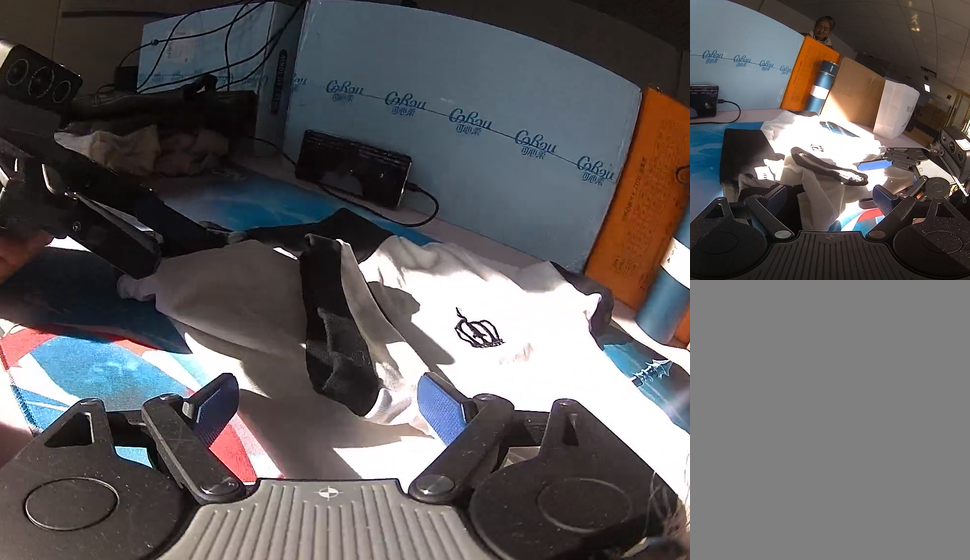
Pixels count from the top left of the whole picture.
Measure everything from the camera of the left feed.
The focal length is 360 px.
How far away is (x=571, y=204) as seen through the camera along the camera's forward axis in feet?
1.308

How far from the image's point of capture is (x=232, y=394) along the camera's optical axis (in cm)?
10.9

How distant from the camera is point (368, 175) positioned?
1.527 feet

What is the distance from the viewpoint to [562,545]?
0.038m

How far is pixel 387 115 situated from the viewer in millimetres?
445

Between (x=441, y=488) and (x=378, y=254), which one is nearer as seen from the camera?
(x=441, y=488)

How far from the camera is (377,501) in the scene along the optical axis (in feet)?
0.166

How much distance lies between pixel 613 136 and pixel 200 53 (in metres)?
0.678

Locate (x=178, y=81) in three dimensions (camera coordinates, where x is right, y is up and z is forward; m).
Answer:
(-0.322, 0.395, 0.588)

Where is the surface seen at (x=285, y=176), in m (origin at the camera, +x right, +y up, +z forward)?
(-0.084, 0.151, 0.515)

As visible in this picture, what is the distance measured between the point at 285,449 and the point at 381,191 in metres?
0.380

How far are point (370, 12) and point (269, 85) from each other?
22.7 cm

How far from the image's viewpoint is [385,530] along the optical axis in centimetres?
4.5

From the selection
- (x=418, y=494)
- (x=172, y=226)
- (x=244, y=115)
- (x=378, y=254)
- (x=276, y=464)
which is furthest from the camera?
(x=244, y=115)

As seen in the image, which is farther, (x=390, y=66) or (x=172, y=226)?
(x=390, y=66)

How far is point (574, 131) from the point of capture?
0.361 metres

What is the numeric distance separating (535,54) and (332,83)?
0.276m

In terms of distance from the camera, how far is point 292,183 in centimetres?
48.7

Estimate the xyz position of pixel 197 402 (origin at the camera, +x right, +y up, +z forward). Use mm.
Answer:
(-39, -33, 88)

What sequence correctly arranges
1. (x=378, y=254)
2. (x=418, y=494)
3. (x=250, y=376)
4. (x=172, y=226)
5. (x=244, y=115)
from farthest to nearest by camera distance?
(x=244, y=115), (x=378, y=254), (x=172, y=226), (x=250, y=376), (x=418, y=494)

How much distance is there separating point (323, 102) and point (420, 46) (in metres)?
0.157

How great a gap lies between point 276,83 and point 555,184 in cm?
46.5

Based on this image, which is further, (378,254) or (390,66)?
(390,66)
